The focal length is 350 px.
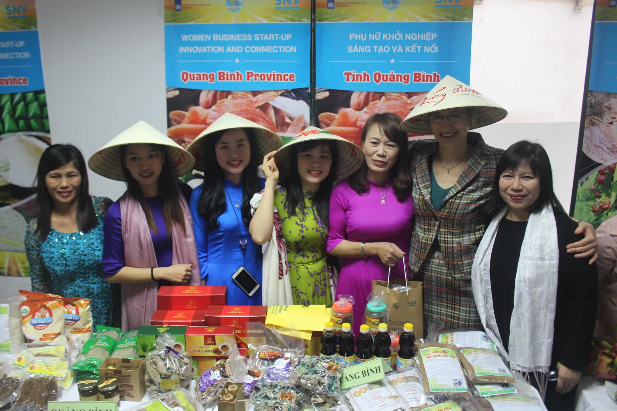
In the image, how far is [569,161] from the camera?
2602 millimetres

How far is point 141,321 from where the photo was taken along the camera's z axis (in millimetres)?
2025

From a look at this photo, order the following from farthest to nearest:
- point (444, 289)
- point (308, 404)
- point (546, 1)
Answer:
point (546, 1)
point (444, 289)
point (308, 404)

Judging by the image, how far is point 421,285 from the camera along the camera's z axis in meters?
1.68

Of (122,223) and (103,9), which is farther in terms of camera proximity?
(103,9)

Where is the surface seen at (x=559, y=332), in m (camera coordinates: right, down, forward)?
(1.15, 0.58, 1.61)

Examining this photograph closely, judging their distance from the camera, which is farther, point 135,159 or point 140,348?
point 135,159

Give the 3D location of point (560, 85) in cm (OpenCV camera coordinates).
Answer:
(181, -86, 253)

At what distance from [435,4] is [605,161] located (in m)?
1.65

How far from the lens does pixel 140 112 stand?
273cm

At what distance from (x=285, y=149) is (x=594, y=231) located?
1.59 m

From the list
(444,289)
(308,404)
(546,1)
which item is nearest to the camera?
(308,404)

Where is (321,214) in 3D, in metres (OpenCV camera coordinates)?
(0.08, 0.05, 2.07)

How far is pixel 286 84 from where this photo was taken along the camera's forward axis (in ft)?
8.56

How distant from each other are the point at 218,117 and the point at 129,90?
723mm

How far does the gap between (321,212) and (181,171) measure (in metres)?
0.92

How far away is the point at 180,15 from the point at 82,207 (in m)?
1.55

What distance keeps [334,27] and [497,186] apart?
5.30ft

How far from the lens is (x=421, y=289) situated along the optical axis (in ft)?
5.58

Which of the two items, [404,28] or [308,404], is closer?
[308,404]

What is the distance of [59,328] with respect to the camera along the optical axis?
1.61 meters

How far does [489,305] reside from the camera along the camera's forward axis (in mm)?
1697

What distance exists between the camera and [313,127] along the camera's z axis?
2195mm
